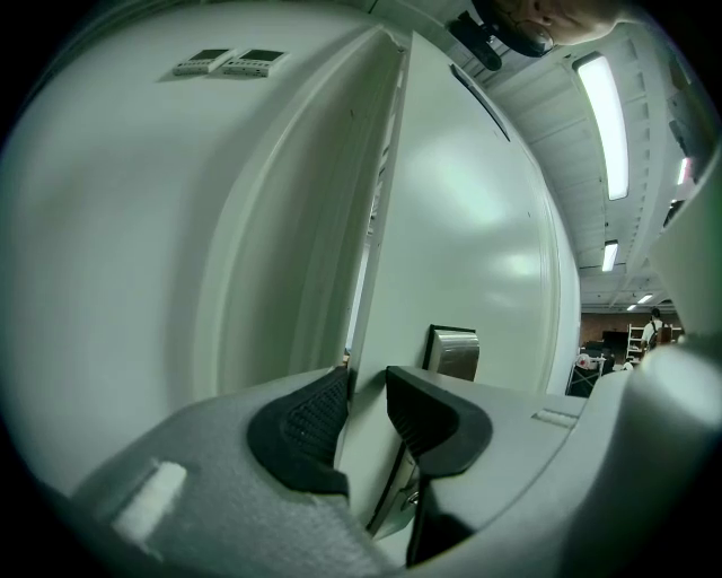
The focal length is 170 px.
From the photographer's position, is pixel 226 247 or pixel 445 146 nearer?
pixel 226 247

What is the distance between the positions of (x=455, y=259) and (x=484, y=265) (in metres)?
0.04

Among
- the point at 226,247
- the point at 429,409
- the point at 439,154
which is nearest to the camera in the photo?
the point at 429,409

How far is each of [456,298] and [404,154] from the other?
0.13 meters

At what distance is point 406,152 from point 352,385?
18.1cm

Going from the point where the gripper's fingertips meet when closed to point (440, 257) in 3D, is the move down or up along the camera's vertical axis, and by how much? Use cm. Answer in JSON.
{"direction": "up", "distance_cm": 7.4}

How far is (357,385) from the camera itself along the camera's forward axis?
10.1 centimetres

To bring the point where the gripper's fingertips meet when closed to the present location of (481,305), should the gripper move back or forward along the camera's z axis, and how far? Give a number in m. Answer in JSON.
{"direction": "forward", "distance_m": 0.034}

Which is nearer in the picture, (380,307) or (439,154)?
(380,307)

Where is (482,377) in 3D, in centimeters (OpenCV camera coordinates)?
(12.3, 9.7, 14.3)

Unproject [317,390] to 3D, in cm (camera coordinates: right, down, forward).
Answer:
(-2.2, 5.0, 7.2)

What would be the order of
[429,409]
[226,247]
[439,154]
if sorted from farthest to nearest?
[439,154]
[226,247]
[429,409]

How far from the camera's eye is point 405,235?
0.381ft

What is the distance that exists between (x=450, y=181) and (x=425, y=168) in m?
0.03

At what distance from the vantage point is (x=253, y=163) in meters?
0.12

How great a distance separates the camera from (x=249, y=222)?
11.5cm

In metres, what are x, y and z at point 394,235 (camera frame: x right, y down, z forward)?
(0.021, -0.034, 0.113)

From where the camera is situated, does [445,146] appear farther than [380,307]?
Yes

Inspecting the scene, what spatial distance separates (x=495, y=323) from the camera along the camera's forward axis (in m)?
0.15

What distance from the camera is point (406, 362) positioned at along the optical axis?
117 mm

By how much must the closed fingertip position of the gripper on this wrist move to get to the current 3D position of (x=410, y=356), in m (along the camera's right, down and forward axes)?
(0.026, 0.000, 0.008)

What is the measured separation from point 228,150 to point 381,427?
276 mm

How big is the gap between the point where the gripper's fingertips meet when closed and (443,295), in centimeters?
7.4

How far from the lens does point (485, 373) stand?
0.475ft

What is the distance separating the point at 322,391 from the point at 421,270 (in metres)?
0.10

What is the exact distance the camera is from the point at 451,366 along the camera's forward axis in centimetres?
12.5

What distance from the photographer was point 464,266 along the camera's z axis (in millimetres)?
137
